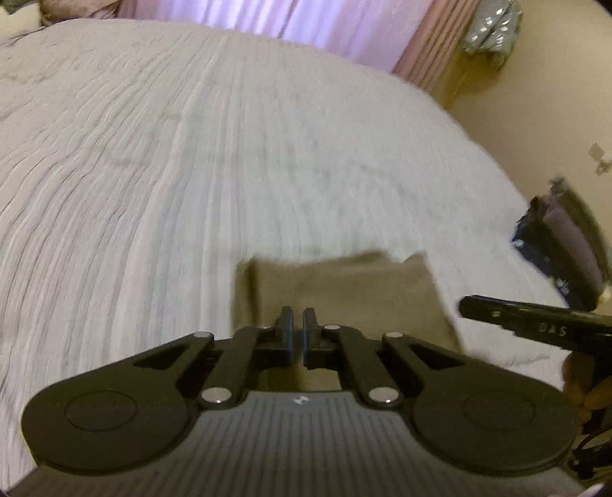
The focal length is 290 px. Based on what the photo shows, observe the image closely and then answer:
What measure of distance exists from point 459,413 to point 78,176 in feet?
1.123

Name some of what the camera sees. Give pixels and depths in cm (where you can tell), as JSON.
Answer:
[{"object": "white ribbed bedcover", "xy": [191, 172], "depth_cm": 29.4}, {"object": "folded olive-brown garment", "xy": [344, 294]}]

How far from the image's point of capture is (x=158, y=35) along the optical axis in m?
0.626

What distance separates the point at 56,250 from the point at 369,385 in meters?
0.240

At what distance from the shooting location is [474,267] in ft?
1.224

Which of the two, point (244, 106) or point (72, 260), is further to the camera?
point (244, 106)

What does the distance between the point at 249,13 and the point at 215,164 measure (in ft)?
4.892

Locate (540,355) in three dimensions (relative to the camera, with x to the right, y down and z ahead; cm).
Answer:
(35.1, 15.6, 29.6)

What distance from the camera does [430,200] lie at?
46.8cm

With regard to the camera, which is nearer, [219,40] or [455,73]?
[219,40]

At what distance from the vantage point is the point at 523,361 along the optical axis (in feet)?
0.900

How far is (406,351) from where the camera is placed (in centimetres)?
8.1

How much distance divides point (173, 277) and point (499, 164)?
203.8 centimetres

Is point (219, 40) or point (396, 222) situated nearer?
point (396, 222)

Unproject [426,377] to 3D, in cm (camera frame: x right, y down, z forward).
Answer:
(3.2, 3.3, 6.5)

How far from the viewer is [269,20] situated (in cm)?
122.4

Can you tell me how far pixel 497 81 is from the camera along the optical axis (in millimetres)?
1434

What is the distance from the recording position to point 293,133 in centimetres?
44.3
